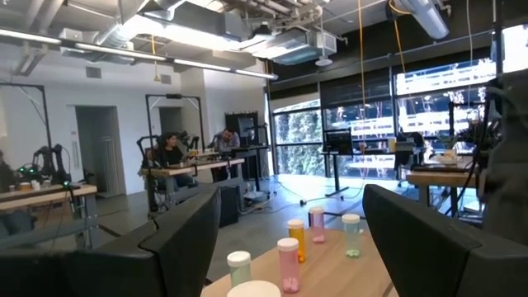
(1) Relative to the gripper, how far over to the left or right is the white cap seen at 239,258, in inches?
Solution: Left: 1.6 inches
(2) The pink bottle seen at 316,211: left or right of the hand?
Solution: Right
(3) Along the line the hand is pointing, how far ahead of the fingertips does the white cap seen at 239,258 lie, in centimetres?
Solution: 14.6 centimetres
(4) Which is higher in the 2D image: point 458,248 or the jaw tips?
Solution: The jaw tips
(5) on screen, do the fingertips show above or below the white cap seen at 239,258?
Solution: Above
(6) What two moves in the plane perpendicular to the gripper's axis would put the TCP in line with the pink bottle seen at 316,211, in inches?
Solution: Right: 3.1 inches and down: 8.3 inches
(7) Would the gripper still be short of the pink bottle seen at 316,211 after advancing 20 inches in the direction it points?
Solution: No
